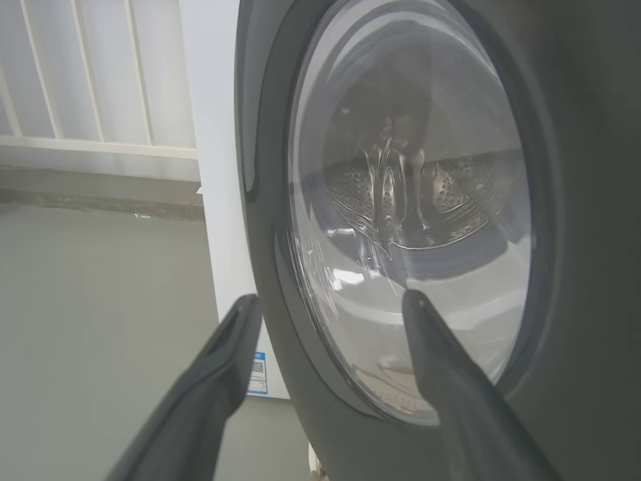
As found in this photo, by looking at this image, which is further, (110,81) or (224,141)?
(110,81)

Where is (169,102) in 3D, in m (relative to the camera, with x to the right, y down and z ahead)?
(-0.479, -0.438, 1.166)

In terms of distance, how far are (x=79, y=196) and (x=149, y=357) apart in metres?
0.78

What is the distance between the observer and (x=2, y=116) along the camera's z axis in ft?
3.89

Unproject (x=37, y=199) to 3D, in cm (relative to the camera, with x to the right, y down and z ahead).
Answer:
(-97.5, -14.1, 127.2)

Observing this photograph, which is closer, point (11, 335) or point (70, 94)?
point (11, 335)

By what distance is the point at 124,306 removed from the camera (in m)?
0.86

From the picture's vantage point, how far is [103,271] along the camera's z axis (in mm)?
992

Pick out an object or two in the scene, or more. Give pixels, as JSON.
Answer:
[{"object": "door", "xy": [601, 275]}]

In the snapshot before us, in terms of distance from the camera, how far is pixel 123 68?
112.1 cm

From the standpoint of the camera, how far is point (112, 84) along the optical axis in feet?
3.76

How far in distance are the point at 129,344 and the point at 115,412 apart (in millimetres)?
165

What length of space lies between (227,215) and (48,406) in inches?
19.23

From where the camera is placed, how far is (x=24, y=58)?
1.10m

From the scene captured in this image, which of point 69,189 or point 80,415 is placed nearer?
point 80,415

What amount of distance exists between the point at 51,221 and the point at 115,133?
0.37m

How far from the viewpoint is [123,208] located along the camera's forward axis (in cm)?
128.1

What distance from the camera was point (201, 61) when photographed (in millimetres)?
391
